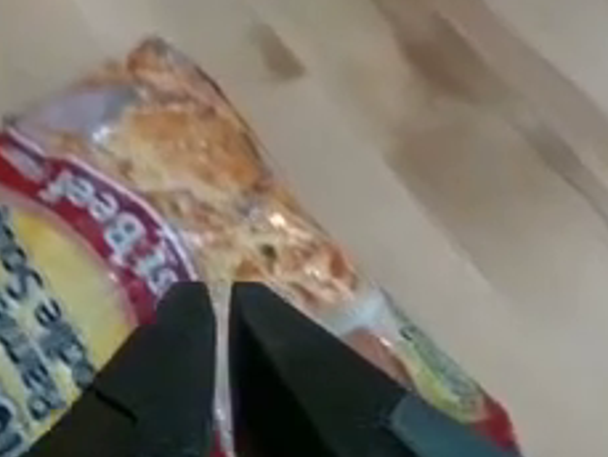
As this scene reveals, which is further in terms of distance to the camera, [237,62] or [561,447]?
[237,62]

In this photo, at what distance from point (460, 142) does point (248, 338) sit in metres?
0.173

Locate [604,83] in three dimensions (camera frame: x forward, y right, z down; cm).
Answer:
(26.2, 8.3, -4.1)

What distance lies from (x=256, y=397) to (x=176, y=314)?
0.012 meters

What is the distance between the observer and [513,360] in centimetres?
23.2

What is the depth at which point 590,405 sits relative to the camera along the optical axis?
230mm

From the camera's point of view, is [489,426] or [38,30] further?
[38,30]

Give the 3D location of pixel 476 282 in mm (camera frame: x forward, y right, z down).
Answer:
(239, 44, 14)

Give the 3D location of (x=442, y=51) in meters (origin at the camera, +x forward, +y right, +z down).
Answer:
(0.263, 0.039, -0.052)

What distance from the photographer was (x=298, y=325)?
0.094 metres

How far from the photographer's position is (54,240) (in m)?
0.193

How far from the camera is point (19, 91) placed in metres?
0.250

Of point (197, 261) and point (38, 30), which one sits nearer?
point (197, 261)

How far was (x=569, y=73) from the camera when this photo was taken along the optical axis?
0.861 feet

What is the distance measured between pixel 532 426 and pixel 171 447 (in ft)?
0.576

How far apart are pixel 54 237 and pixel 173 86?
5.3cm

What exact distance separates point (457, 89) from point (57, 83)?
117 mm

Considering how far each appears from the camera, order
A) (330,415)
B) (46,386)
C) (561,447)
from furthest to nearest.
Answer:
1. (561,447)
2. (46,386)
3. (330,415)

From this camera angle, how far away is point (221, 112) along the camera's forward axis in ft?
0.726

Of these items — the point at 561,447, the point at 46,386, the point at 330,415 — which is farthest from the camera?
the point at 561,447

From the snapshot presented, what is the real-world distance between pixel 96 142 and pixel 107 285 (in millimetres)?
38

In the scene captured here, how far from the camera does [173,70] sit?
0.738 ft

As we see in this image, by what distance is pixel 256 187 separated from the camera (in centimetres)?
20.8
